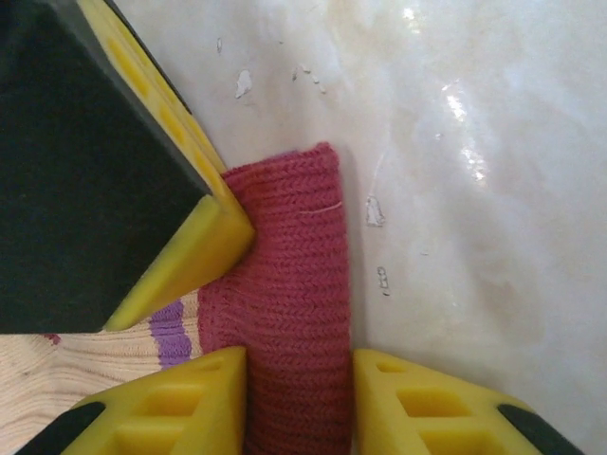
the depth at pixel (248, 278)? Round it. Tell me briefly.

Roughly 9 cm from the viewpoint.

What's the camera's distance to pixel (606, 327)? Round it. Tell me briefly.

About 7 cm.

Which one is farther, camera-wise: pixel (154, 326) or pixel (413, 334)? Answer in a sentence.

Pixel (154, 326) is the farther one.

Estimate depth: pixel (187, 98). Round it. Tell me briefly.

Looks like 12 cm.

